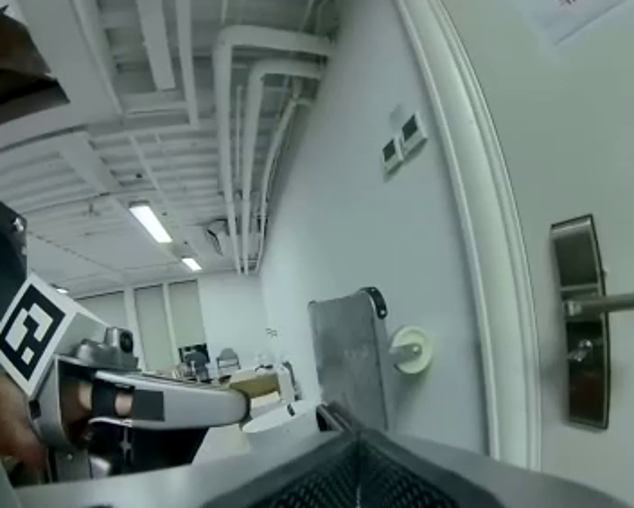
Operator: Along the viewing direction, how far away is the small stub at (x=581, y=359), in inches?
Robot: It's 10.6 in away.
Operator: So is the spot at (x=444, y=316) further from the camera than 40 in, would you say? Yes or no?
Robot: no
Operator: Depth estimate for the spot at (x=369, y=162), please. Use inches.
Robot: Roughly 37.0 in from the viewpoint.
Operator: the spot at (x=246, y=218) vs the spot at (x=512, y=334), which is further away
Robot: The spot at (x=246, y=218), I'd say.
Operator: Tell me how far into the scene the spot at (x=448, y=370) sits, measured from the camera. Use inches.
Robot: 22.8 in.
